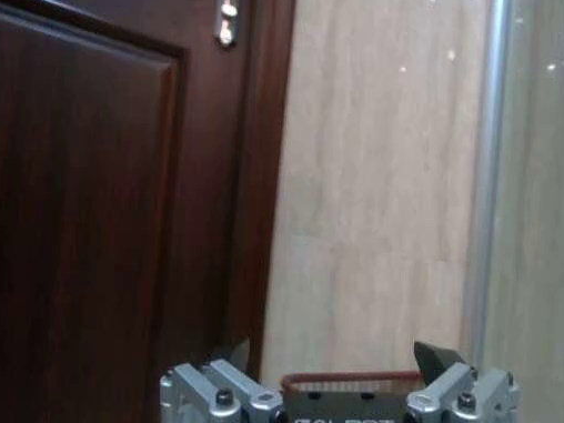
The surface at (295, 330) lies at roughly 0.727 m from the camera.
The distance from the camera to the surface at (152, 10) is 0.768 m.
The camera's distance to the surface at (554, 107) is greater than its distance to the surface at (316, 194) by 0.201 m.
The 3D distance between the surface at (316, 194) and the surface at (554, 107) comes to 0.741 m.
